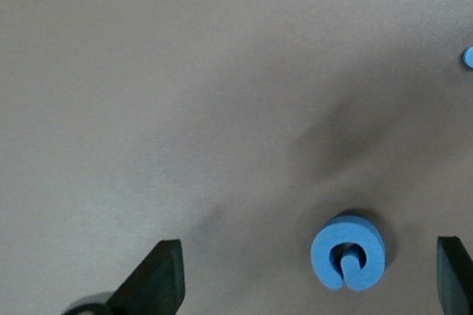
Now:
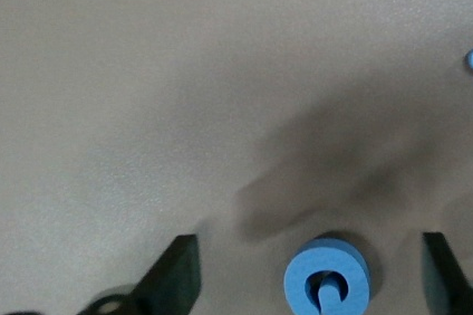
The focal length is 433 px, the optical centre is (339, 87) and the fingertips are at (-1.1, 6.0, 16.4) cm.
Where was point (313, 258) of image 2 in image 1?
[335, 232]
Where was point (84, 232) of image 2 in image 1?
[137, 217]
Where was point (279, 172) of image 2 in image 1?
[305, 159]
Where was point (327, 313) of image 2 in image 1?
[349, 279]
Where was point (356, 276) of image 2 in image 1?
[373, 247]
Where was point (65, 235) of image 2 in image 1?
[120, 219]
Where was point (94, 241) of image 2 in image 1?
[146, 224]
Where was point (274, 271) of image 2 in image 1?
[303, 244]
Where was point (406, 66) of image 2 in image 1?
[410, 65]
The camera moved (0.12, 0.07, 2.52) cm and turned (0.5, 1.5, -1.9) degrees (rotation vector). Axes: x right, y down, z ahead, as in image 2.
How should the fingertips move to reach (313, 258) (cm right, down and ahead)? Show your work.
Same point in image 1: (335, 232)
Lens distortion: small
With the camera's turn undone = (335, 232) rotated by (-0.5, -1.5, 1.9) degrees = (319, 236)
Disparity in y = 236 - 258 = -22 px
Pixels from centre = 236 - 87 = 149 px
Depth = (focal length * move down - pixels from centre * move ahead) / disparity = (433 * 0.07 - 149 * 2.52) / (-22) = (30.31 - 375.48) / (-22) = -345.17 / (-22) = 15.7 cm
Right of the camera = (x - centre x) * depth / focal length = (313 - 339) * 15.7 / 433 = -0.9 cm
Down from the camera = (y - centre y) * depth / focal length = (258 - 87) * 15.7 / 433 = 6.2 cm
From the fingertips = (right, down, depth) - fingertips = (-0.9, 6.2, 15.7) - (-1.1, 6.0, 16.4) = (0.2, 0.2, -0.7) cm
If I closed now, would that point be between the fingertips? yes
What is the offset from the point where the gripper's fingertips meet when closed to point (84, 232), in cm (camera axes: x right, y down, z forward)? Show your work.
Same point in image 1: (137, 217)
Lens distortion: small
With the camera's turn undone = (137, 217) rotated by (-0.5, -1.5, 1.9) degrees = (118, 216)
Disparity in x = 118 - 84 = 34 px
Pixels from centre = 118 - 339 = -221 px
Depth = (focal length * move right - pixels from centre * move ahead) / disparity = (433 * 0.12 - (-221) * 2.52) / 34 = (51.96 - (-556.92)) / 34 = 608.88 / 34 = 17.9 cm
Right of the camera ~ -10.7 cm
Down from the camera ~ 6.1 cm
From the fingertips = (right, down, depth) - fingertips = (-10.7, 6.1, 17.9) - (-1.1, 6.0, 16.4) = (-9.6, 0.1, 1.5) cm
If I closed now, would that point be between the fingertips? no
